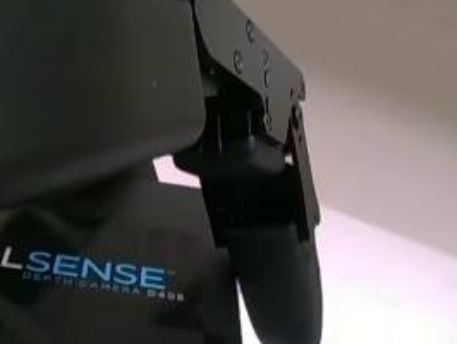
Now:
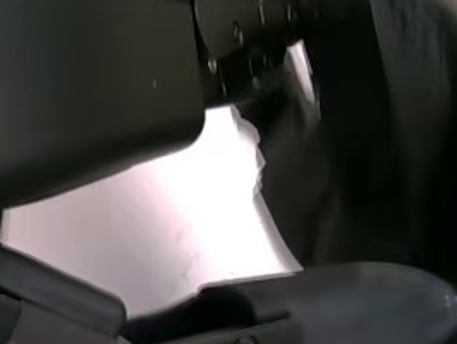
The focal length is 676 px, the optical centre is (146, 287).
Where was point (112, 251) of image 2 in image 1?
out of view
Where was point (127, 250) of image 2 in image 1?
out of view
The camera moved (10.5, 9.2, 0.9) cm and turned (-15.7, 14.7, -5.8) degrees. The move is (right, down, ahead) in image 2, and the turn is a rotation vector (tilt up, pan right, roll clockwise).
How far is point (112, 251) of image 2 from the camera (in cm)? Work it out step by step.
In image 1: out of view, so can't triangulate
Estimated depth ≈ 29.0 cm
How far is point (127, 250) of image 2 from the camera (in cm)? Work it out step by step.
In image 1: out of view, so can't triangulate
Estimated depth ≈ 29.5 cm
